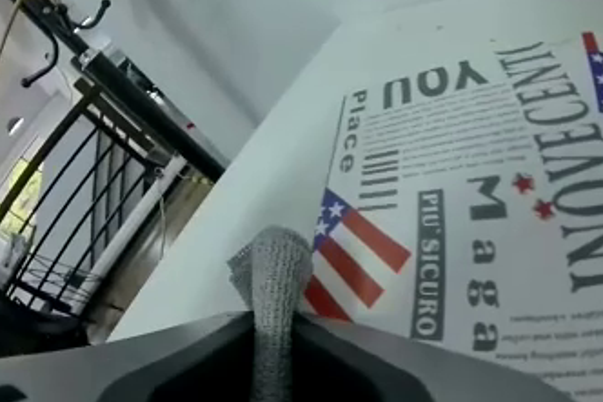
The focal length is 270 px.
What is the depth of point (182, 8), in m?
0.527
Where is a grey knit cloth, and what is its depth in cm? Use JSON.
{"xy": [267, 270], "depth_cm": 10.4}
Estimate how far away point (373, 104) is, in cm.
16.1
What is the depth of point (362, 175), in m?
0.134
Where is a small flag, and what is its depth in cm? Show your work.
Position in the image: (356, 257)
Edges: (309, 303), (370, 221)
Span in pixels = sqrt((370 - 309)^2 + (303 - 221)^2) = 102 px
Physical span ≈ 4.3 cm
Depth = focal length * physical span / span in pixels = 270 * 4.3 / 102 = 11.4 cm
